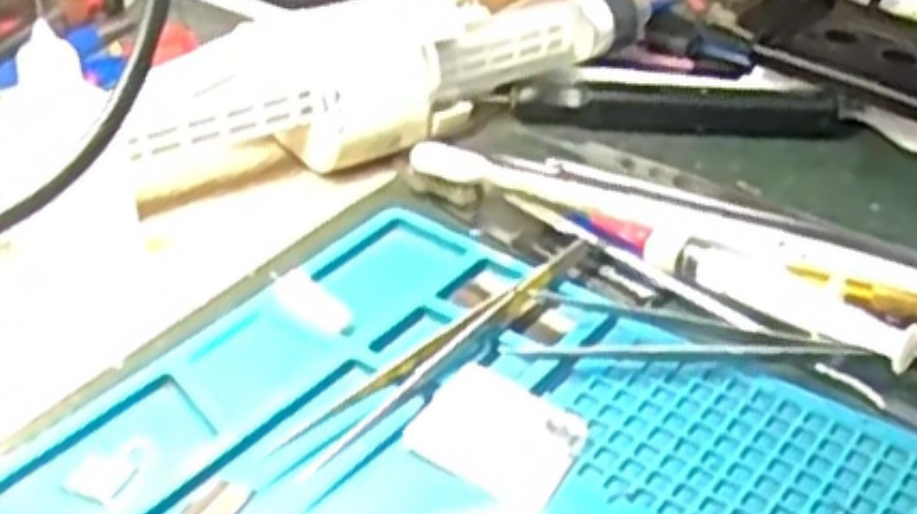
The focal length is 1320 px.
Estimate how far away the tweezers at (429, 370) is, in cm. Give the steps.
Edge pixels: (293, 442), (574, 241)
Real size across the view ~ 9.9 cm
Size in pixels = sqrt((574 - 293)**2 + (442 - 241)**2) = 345 px
Distance = focal length * real size / size in pixels = 1320 * 9.9 / 345 = 37.9 cm
